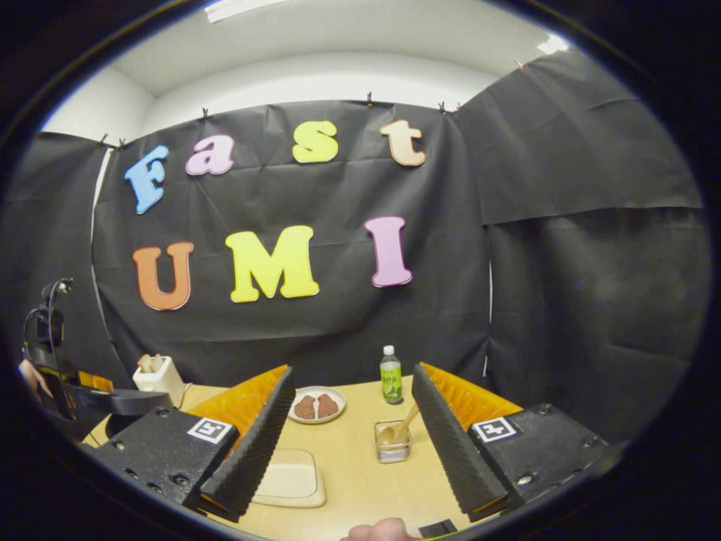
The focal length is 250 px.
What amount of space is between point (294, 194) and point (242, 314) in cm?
58.6

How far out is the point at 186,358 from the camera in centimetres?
76.1

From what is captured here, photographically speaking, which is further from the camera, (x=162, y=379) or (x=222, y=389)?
(x=222, y=389)

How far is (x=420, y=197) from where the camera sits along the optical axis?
3.228 ft

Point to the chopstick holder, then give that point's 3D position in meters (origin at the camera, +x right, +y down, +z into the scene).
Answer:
(391, 448), at (0.071, 0.422, 0.369)

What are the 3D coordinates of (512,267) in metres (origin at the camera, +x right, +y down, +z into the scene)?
(0.630, -0.019, 0.855)

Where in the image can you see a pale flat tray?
(288,481)

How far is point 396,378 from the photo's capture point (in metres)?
0.638

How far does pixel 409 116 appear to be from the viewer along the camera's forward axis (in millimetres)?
1035

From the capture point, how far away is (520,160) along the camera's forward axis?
28.43 inches

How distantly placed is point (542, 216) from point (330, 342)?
993 millimetres

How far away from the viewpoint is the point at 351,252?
0.948 meters

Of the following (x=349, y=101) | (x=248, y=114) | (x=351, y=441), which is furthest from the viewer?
(x=349, y=101)

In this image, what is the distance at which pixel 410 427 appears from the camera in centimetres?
50.0

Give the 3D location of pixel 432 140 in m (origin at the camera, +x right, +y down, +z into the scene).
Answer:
(0.373, -0.751, 1.029)

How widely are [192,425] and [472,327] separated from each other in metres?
1.104

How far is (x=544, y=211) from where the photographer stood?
0.669 metres

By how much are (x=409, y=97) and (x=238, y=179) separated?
3.714 ft
